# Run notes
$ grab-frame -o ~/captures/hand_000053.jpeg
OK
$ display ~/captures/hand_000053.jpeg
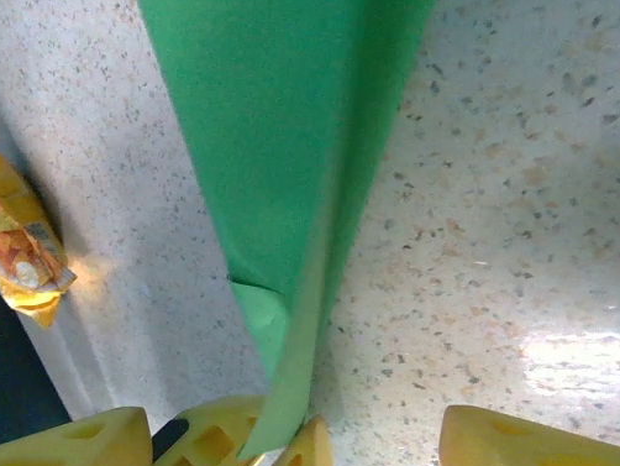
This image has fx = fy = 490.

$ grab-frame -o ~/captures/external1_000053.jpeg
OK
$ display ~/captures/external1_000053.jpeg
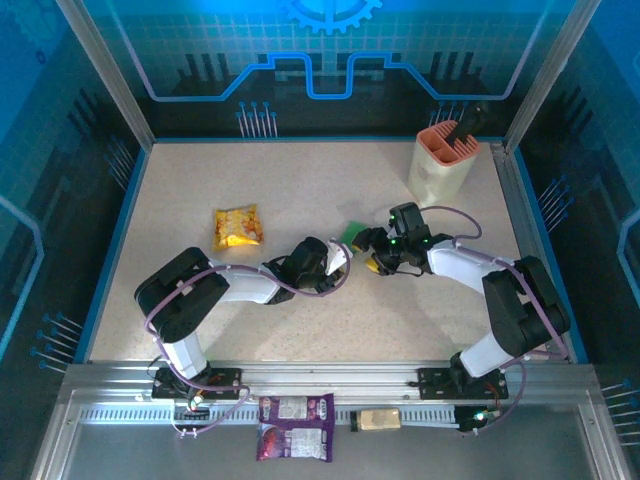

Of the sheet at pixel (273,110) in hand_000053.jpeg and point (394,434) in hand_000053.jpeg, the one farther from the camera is point (394,434) in hand_000053.jpeg.
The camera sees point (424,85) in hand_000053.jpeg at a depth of 12 cm.
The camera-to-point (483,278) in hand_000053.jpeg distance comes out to 12 cm.
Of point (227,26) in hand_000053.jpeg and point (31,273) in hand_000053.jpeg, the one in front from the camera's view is point (227,26) in hand_000053.jpeg.
